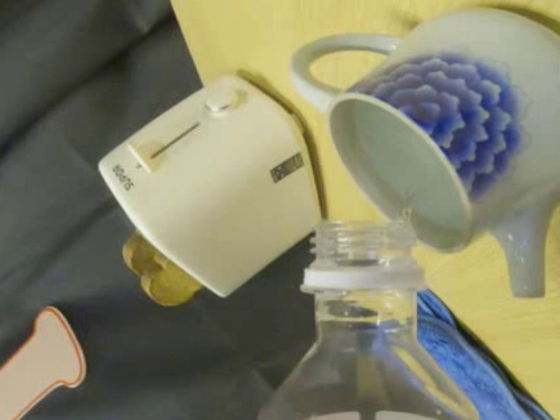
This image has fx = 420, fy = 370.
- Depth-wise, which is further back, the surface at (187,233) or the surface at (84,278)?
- That's the surface at (84,278).
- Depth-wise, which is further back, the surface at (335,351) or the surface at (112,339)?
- That's the surface at (112,339).
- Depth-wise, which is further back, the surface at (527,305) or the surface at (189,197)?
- That's the surface at (189,197).
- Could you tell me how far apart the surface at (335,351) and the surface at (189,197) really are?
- Roughly 25.5 cm in a straight line.
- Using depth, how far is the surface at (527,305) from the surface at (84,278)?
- Somewhere around 52.7 cm.
